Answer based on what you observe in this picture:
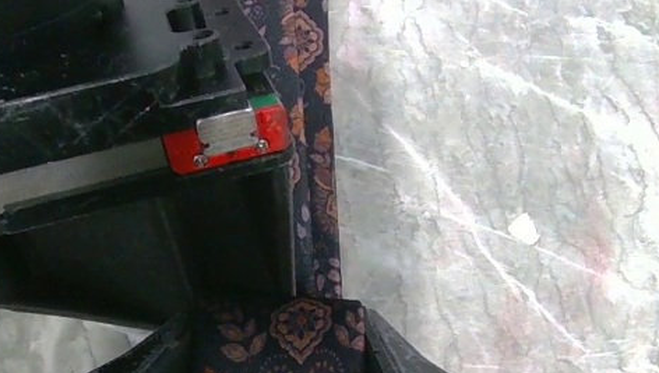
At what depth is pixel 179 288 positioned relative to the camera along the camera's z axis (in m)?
0.136

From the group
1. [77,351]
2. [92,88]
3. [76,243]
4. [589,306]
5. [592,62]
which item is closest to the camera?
[92,88]

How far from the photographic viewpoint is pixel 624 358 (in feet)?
0.633

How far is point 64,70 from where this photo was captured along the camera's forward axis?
0.290 feet

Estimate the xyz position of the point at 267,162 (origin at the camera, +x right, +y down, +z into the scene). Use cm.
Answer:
(-1.0, -0.4, 10.1)

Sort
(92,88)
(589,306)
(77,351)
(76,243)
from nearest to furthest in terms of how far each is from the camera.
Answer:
(92,88)
(76,243)
(77,351)
(589,306)

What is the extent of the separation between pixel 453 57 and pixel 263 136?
128 millimetres

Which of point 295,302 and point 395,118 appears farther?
point 395,118

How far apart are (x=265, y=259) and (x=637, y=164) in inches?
5.56

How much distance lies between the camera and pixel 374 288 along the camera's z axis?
18.7 cm

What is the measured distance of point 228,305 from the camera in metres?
0.134

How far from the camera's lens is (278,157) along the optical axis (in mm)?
101

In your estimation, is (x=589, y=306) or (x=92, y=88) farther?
(x=589, y=306)

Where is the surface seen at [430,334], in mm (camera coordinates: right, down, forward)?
(31, 46, 186)

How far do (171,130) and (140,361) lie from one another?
4.0cm

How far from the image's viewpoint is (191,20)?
109mm

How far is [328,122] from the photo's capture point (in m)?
0.190

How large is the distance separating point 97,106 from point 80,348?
0.360ft

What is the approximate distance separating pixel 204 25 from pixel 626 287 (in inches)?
6.34

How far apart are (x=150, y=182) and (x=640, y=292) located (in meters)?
0.170

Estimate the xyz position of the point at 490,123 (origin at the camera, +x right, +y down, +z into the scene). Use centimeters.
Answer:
(5.3, -2.0, 20.6)

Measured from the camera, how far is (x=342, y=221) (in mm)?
191
